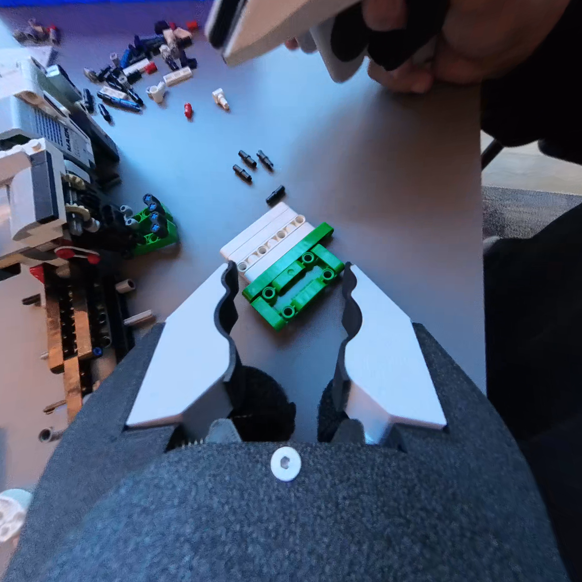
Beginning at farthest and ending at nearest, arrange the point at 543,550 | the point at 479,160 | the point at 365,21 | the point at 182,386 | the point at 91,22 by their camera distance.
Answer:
1. the point at 91,22
2. the point at 479,160
3. the point at 365,21
4. the point at 182,386
5. the point at 543,550

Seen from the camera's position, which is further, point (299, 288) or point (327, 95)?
point (327, 95)

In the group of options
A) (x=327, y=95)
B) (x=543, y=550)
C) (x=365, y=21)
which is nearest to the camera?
(x=543, y=550)

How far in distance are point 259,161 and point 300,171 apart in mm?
33

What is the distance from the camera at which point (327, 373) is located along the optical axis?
142 millimetres

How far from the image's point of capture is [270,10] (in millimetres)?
100

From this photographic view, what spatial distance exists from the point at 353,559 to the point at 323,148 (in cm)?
21.0

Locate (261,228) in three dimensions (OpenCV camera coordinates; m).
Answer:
(-0.020, -0.042, 0.165)

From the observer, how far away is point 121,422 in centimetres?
6.0

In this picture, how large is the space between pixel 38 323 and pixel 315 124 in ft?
0.789

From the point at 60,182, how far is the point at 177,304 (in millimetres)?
83

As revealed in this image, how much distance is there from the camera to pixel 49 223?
11.2 cm

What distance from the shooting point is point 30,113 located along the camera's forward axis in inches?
5.13

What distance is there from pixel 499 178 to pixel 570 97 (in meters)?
1.085

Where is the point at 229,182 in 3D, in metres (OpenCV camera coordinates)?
(-0.046, -0.080, 0.183)

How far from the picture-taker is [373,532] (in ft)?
0.135

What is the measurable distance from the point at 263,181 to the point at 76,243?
12.2 centimetres

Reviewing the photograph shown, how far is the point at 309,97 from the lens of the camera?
0.201 m

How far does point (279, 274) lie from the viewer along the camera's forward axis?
5.83 inches

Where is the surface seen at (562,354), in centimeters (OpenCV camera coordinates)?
(14.3, 3.3, 13.1)

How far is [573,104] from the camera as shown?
0.591 ft

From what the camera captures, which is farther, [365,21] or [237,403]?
[365,21]

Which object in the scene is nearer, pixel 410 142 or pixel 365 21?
pixel 365 21
